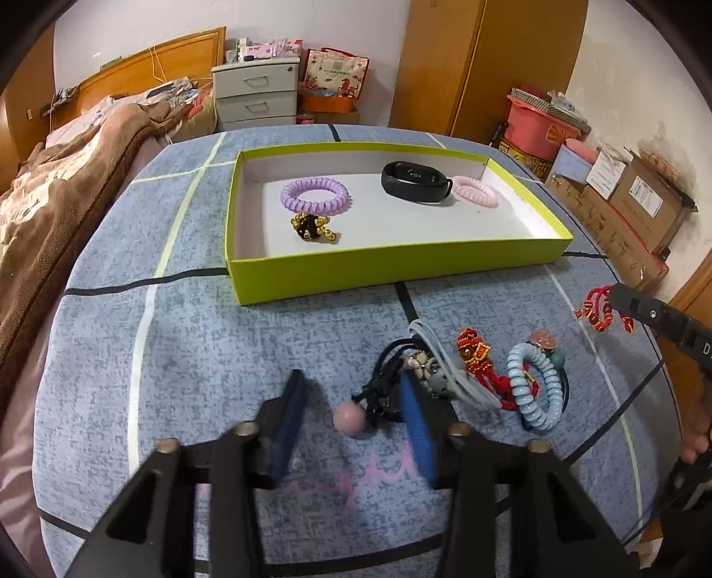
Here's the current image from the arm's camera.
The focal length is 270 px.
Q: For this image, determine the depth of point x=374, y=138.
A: 31.3 cm
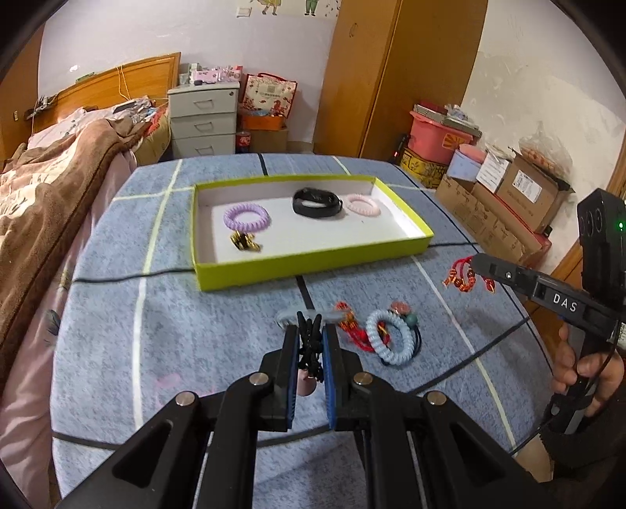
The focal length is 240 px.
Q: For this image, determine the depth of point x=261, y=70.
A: 122.6 cm
